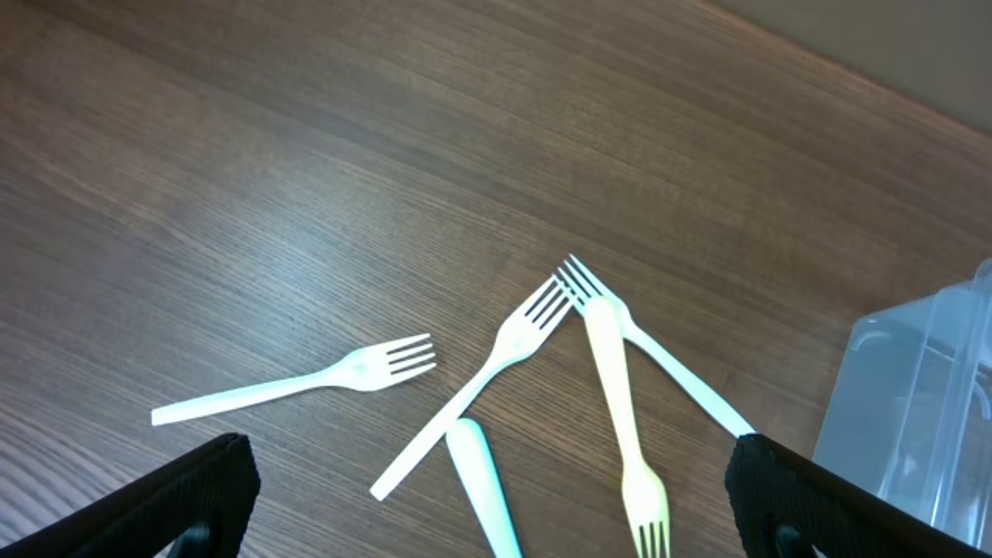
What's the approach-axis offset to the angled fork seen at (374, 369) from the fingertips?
18.2 centimeters
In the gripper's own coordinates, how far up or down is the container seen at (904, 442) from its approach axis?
12.0 centimeters down
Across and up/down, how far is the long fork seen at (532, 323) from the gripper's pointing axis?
2.3 centimeters right; 9.7 centimeters down
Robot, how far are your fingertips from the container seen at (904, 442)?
27.7 centimeters
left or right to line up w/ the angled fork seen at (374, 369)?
left
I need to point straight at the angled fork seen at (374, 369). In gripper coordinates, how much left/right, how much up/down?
7.5 centimeters left; 11.3 centimeters down
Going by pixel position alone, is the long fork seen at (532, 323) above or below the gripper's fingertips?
above
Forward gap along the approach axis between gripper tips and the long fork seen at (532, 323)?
21.1 centimeters
